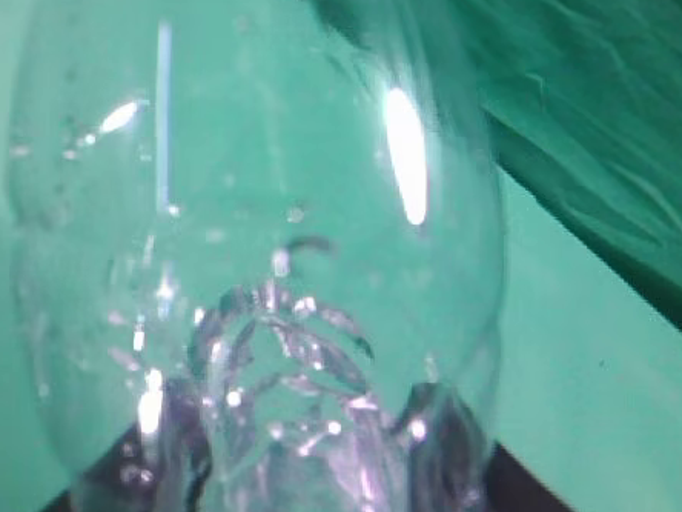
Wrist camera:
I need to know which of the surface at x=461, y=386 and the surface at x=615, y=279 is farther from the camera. the surface at x=615, y=279
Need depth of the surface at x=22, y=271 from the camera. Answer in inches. 11.6 inches
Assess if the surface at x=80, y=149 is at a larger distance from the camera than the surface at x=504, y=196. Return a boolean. false
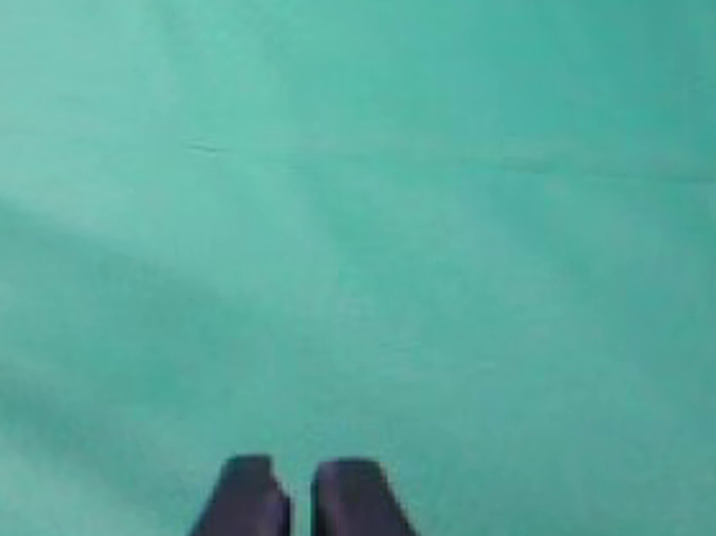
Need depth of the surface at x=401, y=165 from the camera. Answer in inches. 14.9 inches
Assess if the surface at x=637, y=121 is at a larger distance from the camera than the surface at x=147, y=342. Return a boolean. true
